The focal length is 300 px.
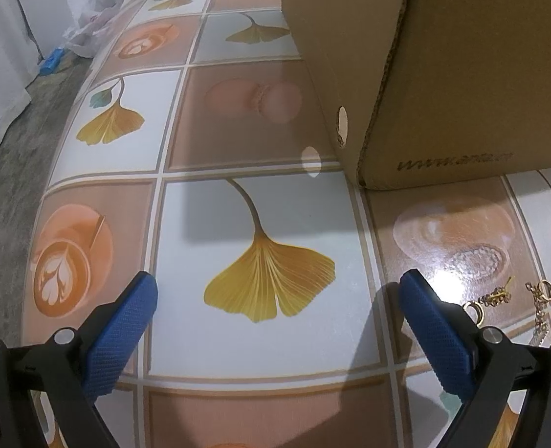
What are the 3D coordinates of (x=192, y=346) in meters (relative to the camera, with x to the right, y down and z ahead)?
(-0.032, 0.048, 0.108)

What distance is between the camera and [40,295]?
115 millimetres

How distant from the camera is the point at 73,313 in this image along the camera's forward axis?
0.364 feet

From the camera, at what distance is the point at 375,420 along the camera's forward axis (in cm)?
9.3

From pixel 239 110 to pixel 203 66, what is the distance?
0.196 feet

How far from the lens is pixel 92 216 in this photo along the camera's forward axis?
0.134 metres

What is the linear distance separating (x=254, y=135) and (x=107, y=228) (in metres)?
0.091

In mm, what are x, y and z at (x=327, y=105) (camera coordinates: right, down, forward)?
(28, -63, 151)

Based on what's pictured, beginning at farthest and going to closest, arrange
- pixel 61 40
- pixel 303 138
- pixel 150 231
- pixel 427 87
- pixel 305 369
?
pixel 61 40 > pixel 303 138 > pixel 150 231 > pixel 305 369 > pixel 427 87

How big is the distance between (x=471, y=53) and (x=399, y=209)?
82 millimetres

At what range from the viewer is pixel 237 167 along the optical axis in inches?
5.84

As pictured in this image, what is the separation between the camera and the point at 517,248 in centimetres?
12.3

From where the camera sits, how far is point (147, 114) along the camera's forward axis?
0.167 meters

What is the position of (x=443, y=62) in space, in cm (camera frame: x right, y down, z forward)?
(5.2, -4.8, 7.2)

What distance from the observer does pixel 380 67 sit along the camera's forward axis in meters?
0.080

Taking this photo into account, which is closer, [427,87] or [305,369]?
[427,87]

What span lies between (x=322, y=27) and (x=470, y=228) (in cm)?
12.7

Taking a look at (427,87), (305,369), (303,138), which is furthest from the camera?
(303,138)

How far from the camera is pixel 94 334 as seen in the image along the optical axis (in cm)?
7.1

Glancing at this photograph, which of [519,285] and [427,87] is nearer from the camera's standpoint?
[427,87]

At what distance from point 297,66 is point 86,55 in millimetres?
1302

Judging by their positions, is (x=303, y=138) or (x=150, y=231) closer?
(x=150, y=231)

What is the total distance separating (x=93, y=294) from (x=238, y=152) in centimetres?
10.1
